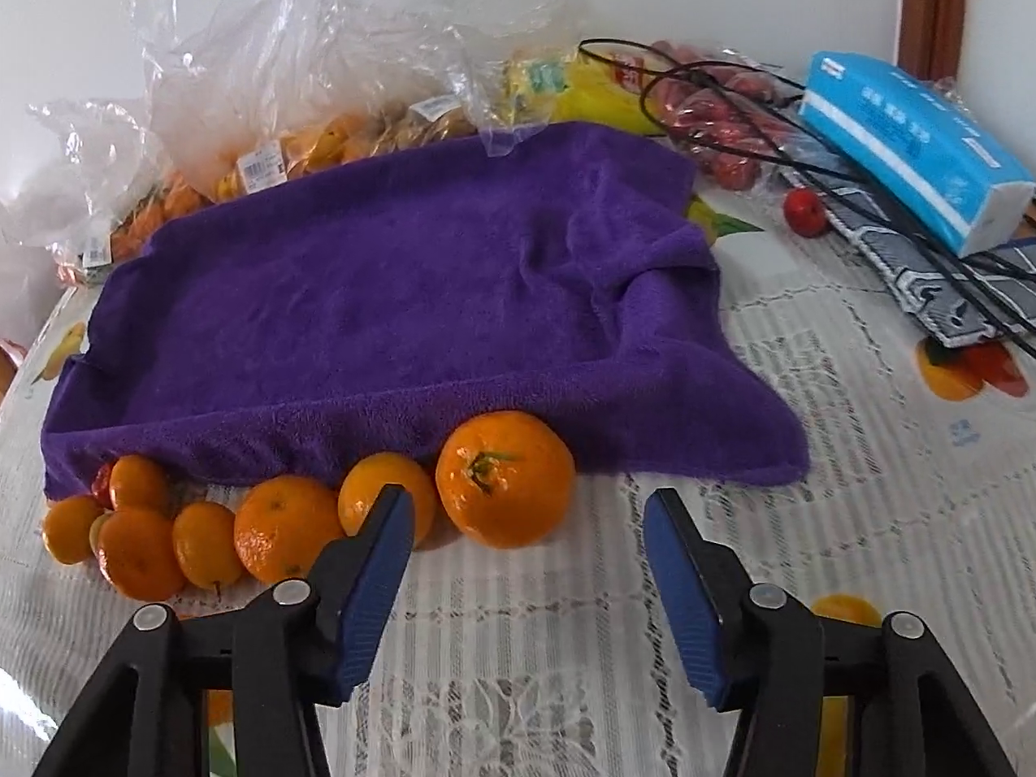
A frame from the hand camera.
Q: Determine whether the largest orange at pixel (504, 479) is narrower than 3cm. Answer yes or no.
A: no
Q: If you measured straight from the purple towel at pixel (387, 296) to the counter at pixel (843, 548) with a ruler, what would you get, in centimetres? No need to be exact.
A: The distance is about 23cm.
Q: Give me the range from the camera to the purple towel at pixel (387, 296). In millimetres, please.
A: It's about 252mm away.
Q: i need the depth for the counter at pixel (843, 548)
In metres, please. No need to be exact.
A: I'd say 0.14m.
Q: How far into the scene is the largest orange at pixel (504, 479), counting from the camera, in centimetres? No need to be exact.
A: I'd say 14cm.
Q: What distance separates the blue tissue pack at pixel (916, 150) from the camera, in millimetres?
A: Roughly 201mm from the viewpoint.
